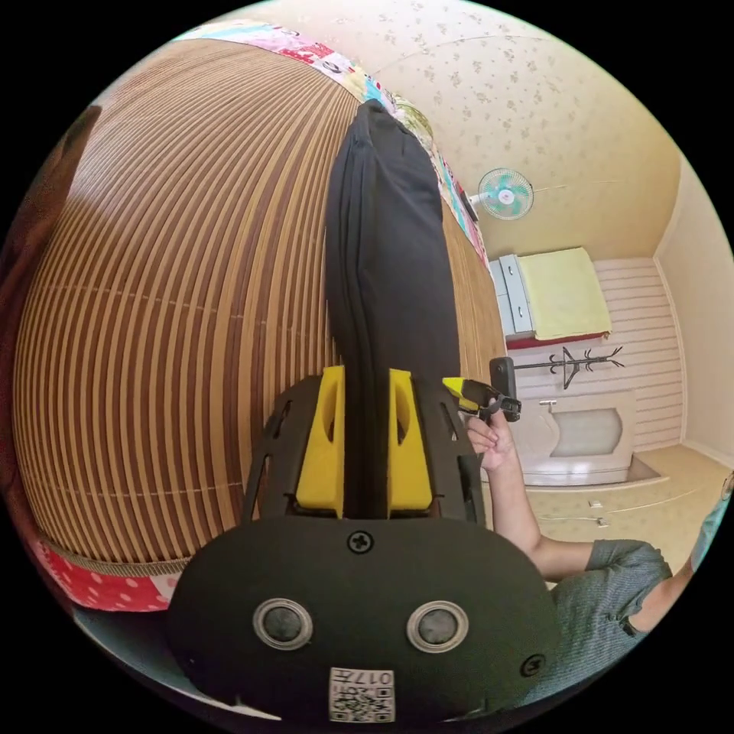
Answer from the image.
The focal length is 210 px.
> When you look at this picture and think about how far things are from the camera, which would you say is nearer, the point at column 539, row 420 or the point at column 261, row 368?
The point at column 261, row 368
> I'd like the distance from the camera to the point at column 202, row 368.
Around 12.4 cm
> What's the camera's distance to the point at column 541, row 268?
Around 208.7 cm
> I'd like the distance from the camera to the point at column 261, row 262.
Around 16.3 cm
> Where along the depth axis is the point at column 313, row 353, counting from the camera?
Around 20.6 cm
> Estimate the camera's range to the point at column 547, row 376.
Around 254.0 cm
